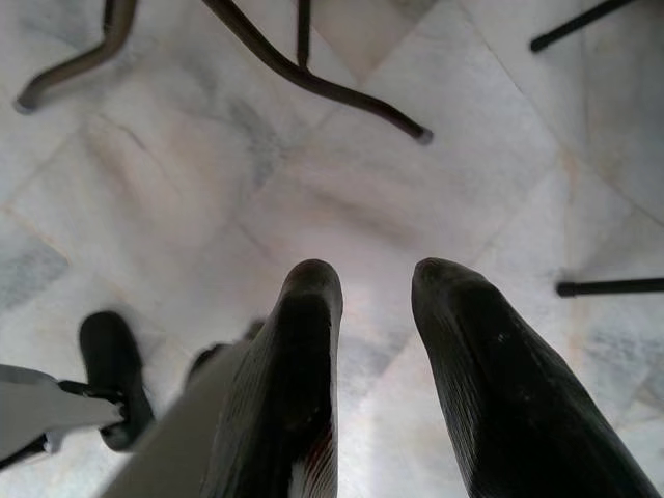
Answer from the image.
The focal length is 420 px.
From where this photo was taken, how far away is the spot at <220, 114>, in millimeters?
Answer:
~669mm
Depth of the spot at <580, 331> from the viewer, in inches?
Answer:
~26.3in
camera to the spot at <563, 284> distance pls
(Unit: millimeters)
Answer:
~667mm
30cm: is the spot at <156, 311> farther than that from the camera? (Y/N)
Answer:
Y
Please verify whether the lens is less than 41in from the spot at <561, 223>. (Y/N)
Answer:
Y
